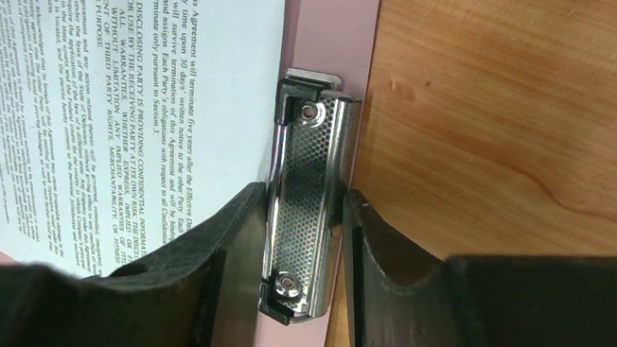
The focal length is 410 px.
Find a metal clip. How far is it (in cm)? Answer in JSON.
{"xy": [317, 113], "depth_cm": 13.6}
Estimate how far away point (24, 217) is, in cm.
24.9
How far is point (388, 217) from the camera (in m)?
0.147
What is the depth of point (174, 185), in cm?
18.7
